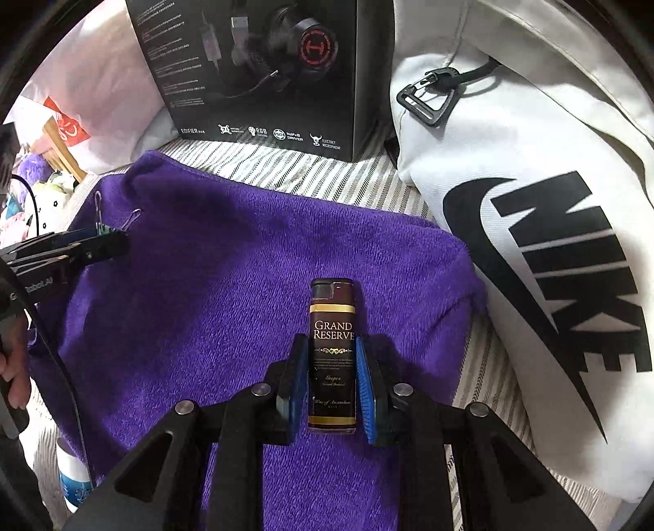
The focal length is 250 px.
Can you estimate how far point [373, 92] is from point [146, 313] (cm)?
22.3
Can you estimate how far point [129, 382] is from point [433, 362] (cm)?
18.4
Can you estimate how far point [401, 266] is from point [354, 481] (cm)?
11.4
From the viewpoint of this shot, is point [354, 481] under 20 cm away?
yes
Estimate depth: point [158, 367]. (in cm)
12.2
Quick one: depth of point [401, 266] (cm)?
12.1
